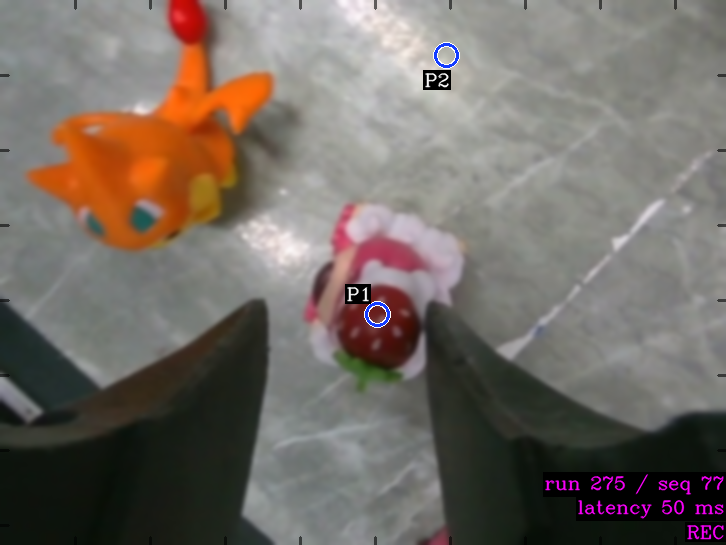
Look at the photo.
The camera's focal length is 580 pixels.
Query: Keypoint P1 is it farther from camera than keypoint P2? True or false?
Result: False
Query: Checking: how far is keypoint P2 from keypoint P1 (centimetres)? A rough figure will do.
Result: About 10 cm
